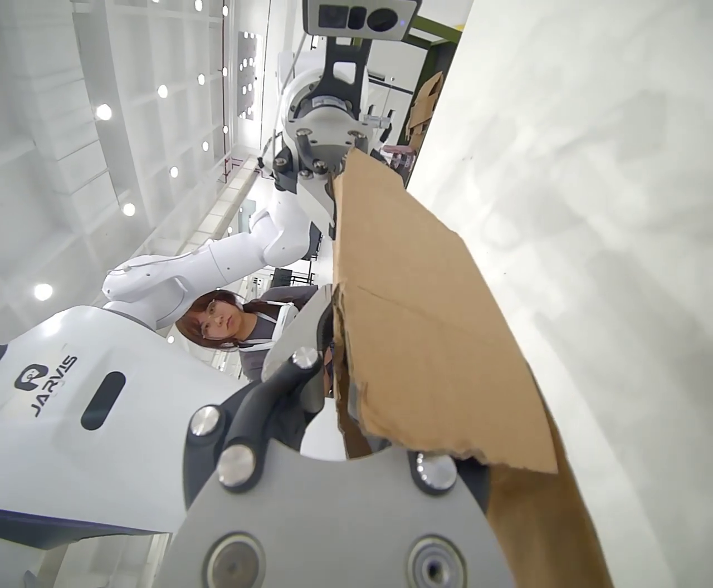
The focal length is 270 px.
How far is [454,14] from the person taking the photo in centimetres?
182.1

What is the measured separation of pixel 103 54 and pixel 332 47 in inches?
211.98

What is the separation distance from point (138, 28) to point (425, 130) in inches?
217.51

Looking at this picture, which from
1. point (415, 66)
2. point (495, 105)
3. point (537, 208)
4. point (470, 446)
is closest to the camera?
point (470, 446)

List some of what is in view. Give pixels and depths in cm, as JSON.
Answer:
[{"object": "carton panel", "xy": [424, 346], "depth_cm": 7.5}]

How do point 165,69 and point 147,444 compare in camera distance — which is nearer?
point 147,444

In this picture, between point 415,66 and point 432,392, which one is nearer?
point 432,392

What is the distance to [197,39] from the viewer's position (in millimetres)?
4783

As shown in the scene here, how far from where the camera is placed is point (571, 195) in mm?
228

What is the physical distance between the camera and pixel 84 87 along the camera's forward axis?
10.333 feet

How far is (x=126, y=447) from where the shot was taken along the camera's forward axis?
28.9 centimetres

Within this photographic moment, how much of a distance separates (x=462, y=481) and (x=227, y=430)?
2.28 inches

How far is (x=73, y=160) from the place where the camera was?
3255mm

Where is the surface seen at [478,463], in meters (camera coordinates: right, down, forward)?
(0.032, 0.044, 0.062)

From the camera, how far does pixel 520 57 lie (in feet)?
0.984

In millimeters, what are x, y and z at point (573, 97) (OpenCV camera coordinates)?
(213, -174, 229)

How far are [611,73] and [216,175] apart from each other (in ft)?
23.702

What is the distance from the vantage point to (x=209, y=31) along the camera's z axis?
16.413ft
